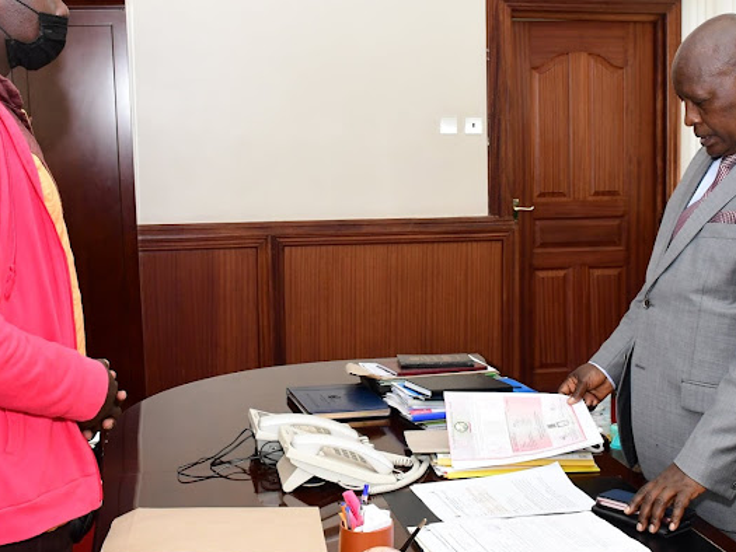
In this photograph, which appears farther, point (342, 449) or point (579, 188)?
point (579, 188)

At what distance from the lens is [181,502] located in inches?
69.0

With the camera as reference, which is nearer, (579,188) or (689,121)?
(689,121)

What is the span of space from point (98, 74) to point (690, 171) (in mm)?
2737

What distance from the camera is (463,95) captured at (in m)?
5.28

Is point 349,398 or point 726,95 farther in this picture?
point 349,398

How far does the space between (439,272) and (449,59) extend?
1101 millimetres

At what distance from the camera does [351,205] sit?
17.1 feet

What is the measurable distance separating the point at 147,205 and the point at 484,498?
3.61 meters

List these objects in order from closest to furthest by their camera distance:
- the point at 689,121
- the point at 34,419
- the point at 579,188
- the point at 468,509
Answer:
1. the point at 34,419
2. the point at 468,509
3. the point at 689,121
4. the point at 579,188

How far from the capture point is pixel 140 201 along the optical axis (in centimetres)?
499

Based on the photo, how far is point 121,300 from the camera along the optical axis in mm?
4300

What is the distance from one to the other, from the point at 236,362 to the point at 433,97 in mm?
1683

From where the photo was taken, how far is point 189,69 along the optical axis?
4954 millimetres

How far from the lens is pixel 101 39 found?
414 centimetres

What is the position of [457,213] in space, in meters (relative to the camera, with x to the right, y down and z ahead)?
(0.47, -0.33, 5.36)

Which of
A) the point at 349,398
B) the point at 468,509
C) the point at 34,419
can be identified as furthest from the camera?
the point at 349,398

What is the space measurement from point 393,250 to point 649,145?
5.32 feet

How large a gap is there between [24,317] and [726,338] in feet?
3.95

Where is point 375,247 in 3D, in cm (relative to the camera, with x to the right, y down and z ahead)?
(4, -15, 521)

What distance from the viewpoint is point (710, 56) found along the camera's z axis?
1.85 metres

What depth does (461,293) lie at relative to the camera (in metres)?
5.34

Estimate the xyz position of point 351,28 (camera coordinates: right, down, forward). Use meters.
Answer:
(-0.08, -1.25, 5.11)
